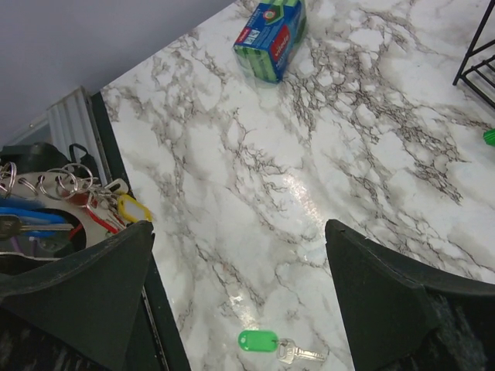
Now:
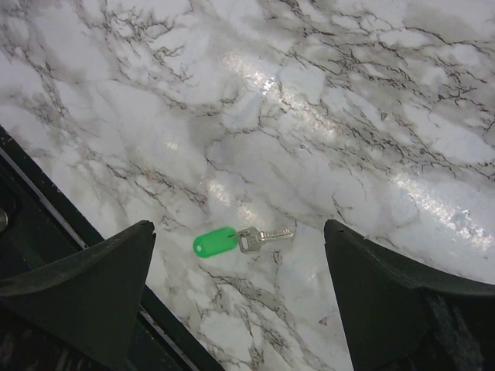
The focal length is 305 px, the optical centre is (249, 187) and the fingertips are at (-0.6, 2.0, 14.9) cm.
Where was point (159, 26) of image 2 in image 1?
[275, 168]
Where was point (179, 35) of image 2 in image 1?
[287, 179]
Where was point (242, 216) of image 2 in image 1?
[287, 328]
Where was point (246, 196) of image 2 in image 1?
[295, 314]
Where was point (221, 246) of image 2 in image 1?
[261, 346]
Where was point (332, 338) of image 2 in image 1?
out of view
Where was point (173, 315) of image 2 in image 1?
out of view
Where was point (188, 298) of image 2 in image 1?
out of view
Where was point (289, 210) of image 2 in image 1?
[326, 339]
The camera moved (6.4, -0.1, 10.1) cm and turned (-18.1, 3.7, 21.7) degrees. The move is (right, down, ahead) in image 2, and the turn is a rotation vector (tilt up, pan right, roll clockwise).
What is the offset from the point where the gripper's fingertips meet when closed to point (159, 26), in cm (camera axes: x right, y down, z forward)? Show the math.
Same point in image 1: (275, 168)
Lens distortion: small
With the camera's turn undone = (275, 168) rotated by (18.1, -3.7, -21.7) degrees = (228, 63)
Shift in x = 228 - 159 = 69 px
Pixels from centre = 228 - 249 = -21 px
Depth = (focal length × move right - pixels from centre × move ahead) / shift = (305 × 6.4 - (-21) × 10.1) / 69 = (1952 - (-212.1)) / 69 = 2164.1 / 69 = 31.4 cm
Right of the camera ≈ -9.3 cm
Down from the camera ≈ -16.8 cm
From the fingertips = (right, down, depth) - fingertips = (-9.3, -16.8, 31.4) - (-0.6, 2.0, 14.9) = (-8.7, -18.8, 16.5) cm
Between the fingers? no
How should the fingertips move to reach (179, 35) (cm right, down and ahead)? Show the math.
Same point in image 1: (287, 179)
Lens distortion: small
With the camera's turn undone = (287, 179) rotated by (18.1, -3.7, -21.7) degrees = (244, 70)
Shift in x = 244 - 179 = 65 px
Pixels from centre = 244 - 249 = -5 px
Depth = (focal length × move right - pixels from centre × move ahead) / shift = (305 × 6.4 - (-5) × 10.1) / 65 = (1952 - (-50.5)) / 65 = 2002.5 / 65 = 30.8 cm
Right of the camera ≈ -7.1 cm
Down from the camera ≈ -15.5 cm
From the fingertips = (right, down, depth) - fingertips = (-7.1, -15.5, 30.8) - (-0.6, 2.0, 14.9) = (-6.5, -17.5, 15.9) cm
Between the fingers? no
